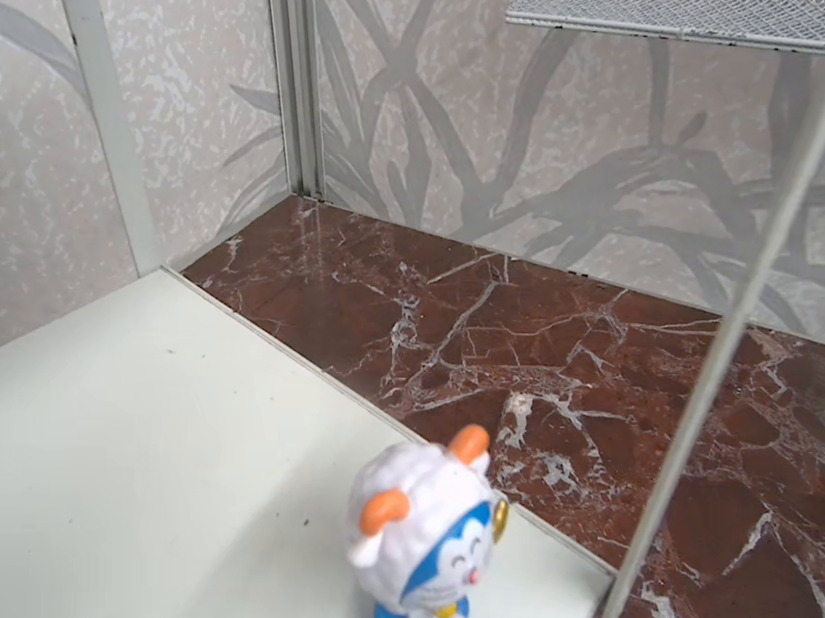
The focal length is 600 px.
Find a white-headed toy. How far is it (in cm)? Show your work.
Pixel: (424, 516)
Edge pixels: (357, 574), (500, 535)
Size in pixels = √((500 - 357)² + (574 - 535)²) = 148 px
Physical size ≈ 2.8 cm
Depth = focal length · physical size / size in pixels = 600 · 2.8 / 148 = 11.4 cm
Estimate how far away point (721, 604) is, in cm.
30.8
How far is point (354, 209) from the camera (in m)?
0.730
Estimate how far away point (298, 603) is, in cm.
13.9
